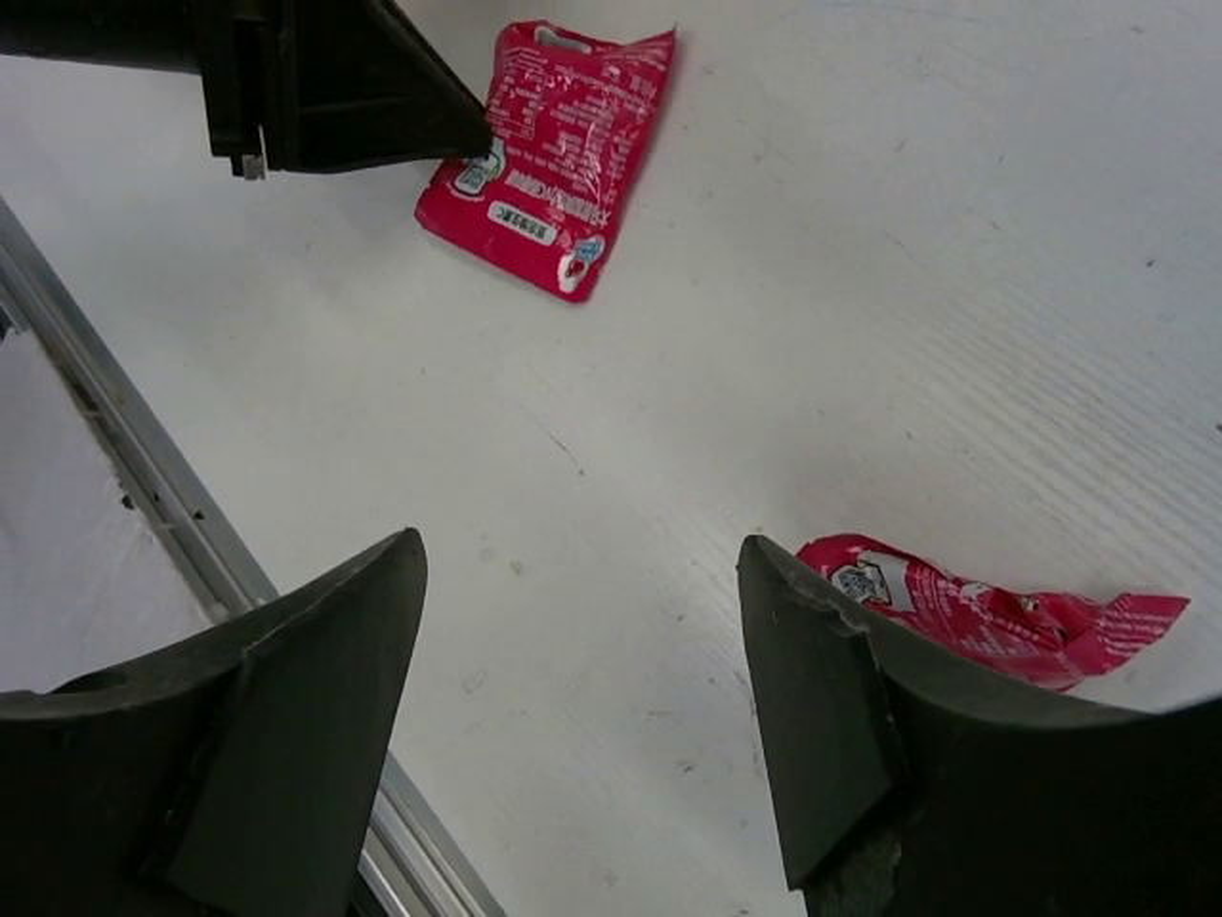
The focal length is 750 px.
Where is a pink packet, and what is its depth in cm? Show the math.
Location: (537, 205)
Opposite edges: (497, 264), (599, 42)
Span in pixels = sqrt((599 - 497)^2 + (264 - 42)^2) = 244 px
True span ≈ 9.1 cm
Depth = focal length * true span / span in pixels = 750 * 9.1 / 244 = 28.0 cm
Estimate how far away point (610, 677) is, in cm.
28.2
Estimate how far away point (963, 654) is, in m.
0.20
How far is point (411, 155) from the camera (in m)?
0.29
